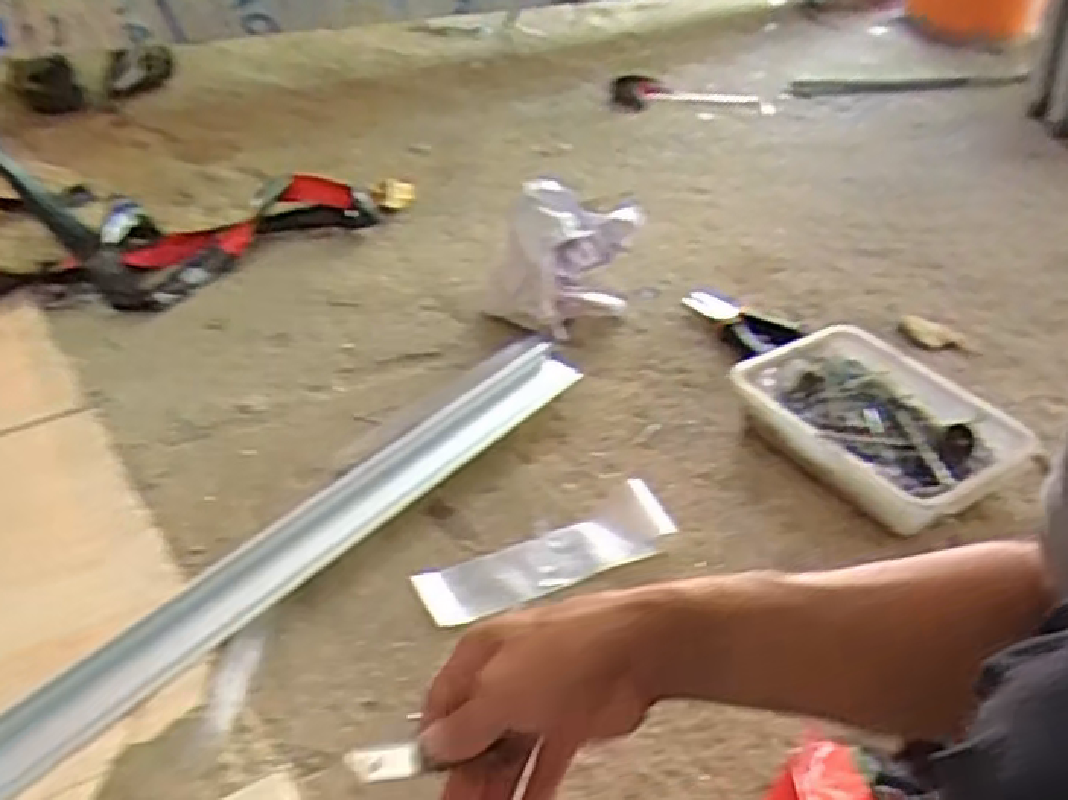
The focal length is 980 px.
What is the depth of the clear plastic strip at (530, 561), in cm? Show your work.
Edges: (427, 613), (663, 506)
Real span: about 19.4 cm
Apparent span = sqrt((663 - 427)^2 + (613 - 506)^2) = 259 px
Distance = focal length * real span / apparent span = 980 * 19.4 / 259 = 73.4 cm
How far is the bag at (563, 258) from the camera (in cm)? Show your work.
Edges: (567, 186), (525, 329)
Real span: about 15.4 cm
Apparent span = sqrt((567 - 525)^2 + (329 - 186)^2) = 149 px
Distance = focal length * real span / apparent span = 980 * 15.4 / 149 = 101.3 cm
